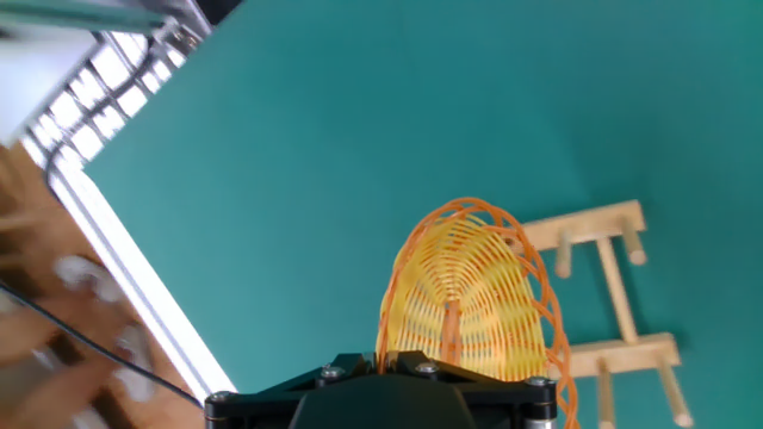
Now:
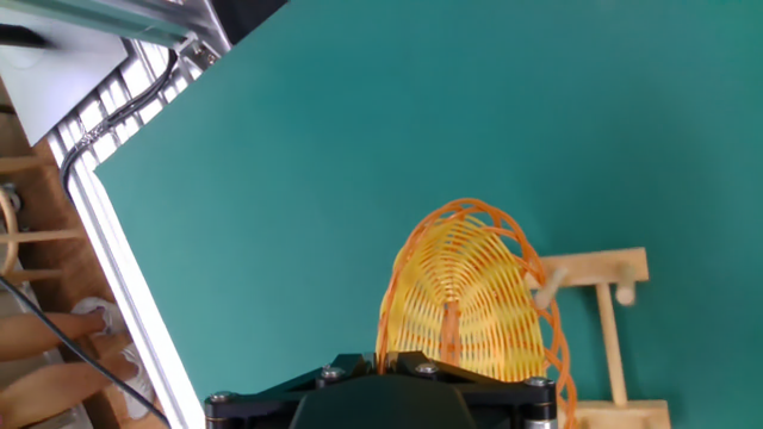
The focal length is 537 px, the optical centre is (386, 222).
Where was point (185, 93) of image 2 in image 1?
[168, 84]
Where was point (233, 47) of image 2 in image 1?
[213, 29]
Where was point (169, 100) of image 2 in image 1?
[152, 90]
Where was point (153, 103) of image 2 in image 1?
[131, 89]
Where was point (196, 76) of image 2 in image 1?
[178, 63]
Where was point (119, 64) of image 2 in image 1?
[88, 54]
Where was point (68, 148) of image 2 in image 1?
[45, 145]
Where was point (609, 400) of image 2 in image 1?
[620, 339]
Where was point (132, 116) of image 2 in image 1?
[110, 104]
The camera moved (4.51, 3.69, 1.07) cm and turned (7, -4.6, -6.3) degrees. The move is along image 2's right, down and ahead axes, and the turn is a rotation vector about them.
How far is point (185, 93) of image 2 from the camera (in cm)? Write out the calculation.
Match in image 1: (168, 84)
Lens distortion: small
Without the rotation = (168, 84) rotated by (-7, 4.6, 6.3) degrees = (233, 135)
Shift in x = 233 - 185 = 48 px
Pixels from centre = 233 - 386 = -153 px
Depth = (focal length * move right - pixels from centre * move ahead) / shift = (537 * 4.51 - (-153) * 1.07) / 48 = (2421.87 - (-163.71)) / 48 = 2585.58 / 48 = 53.9 cm
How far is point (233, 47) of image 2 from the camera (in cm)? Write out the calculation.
Match in image 1: (213, 29)
Lens distortion: small
Without the rotation = (213, 29) rotated by (-7, 4.6, 6.3) degrees = (282, 89)
Shift in x = 282 - 233 = 49 px
Pixels from centre = 282 - 386 = -104 px
Depth = (focal length * move right - pixels from centre * move ahead) / shift = (537 * 4.51 - (-104) * 1.07) / 49 = (2421.87 - (-111.28)) / 49 = 2533.15 / 49 = 51.7 cm
